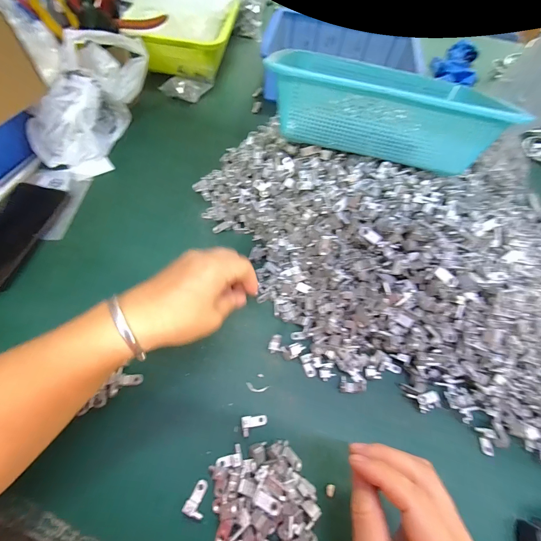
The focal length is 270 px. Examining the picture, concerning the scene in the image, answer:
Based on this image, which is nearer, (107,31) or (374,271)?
(374,271)

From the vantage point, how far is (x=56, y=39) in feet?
1.31

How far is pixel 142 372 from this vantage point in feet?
0.95

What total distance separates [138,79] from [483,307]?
22.45 inches

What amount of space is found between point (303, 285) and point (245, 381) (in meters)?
0.13

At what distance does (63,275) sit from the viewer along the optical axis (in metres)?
0.34

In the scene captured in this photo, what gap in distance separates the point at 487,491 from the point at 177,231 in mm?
450

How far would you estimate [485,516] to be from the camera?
0.25m

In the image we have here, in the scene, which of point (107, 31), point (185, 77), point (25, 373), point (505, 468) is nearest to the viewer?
point (25, 373)

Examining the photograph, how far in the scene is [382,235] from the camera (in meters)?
0.29

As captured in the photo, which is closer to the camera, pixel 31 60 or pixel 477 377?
pixel 477 377

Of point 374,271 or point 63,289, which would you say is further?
point 63,289

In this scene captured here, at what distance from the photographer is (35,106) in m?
0.36

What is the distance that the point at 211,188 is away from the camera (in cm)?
41.5

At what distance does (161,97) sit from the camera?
0.51 m

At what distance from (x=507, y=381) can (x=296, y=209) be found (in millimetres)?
300

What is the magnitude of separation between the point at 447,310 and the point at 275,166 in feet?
0.85

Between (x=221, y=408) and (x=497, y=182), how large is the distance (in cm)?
51.7

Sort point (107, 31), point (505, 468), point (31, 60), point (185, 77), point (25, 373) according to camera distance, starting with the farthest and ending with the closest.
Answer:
point (185, 77) → point (107, 31) → point (31, 60) → point (505, 468) → point (25, 373)

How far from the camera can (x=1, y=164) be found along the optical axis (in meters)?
0.38

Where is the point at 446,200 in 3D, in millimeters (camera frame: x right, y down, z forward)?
(207, -83, 319)

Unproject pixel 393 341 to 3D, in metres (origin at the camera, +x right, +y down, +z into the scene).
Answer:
(0.130, 0.075, 0.287)

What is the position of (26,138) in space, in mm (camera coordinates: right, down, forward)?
(-353, -191, 392)
